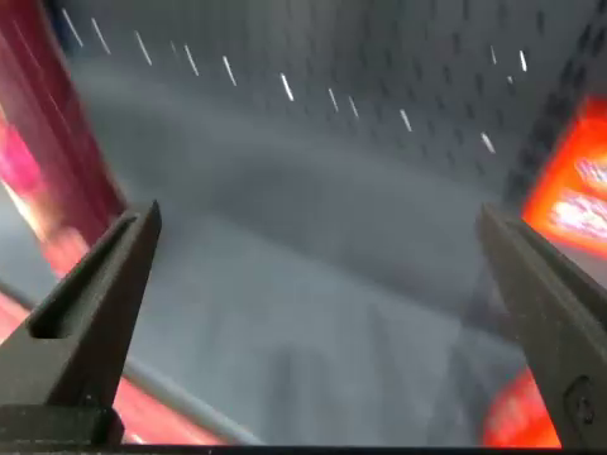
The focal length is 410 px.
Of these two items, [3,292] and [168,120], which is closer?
[3,292]

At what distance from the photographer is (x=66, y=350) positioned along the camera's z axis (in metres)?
0.070

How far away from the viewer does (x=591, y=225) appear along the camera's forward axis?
310 millimetres

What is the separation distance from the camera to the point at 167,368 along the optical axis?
0.259 m

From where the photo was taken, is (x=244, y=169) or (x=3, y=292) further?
(x=244, y=169)

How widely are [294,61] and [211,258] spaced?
211mm

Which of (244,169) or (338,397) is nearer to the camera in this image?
(338,397)

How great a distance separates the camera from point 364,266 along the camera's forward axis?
318mm

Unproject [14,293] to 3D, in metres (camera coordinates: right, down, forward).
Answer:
(-0.209, 0.048, 0.291)

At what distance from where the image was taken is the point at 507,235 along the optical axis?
4.20 inches

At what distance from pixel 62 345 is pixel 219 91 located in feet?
1.429

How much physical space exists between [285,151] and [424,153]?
13.3 cm

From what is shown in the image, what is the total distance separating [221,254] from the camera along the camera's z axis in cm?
32.2

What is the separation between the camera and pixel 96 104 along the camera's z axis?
473 millimetres

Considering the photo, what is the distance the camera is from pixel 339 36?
363 millimetres

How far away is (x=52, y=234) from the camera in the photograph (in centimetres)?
24.8

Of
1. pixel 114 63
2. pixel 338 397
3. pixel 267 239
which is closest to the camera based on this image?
pixel 338 397

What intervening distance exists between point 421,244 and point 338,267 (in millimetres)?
72

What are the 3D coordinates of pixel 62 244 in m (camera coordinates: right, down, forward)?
(-0.153, 0.011, 0.256)

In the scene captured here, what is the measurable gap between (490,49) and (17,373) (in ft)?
1.150

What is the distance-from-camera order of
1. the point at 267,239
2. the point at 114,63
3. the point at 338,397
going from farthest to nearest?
the point at 114,63 → the point at 267,239 → the point at 338,397

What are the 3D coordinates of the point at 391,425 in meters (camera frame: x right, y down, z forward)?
(0.050, 0.114, 0.238)

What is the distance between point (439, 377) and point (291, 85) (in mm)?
301
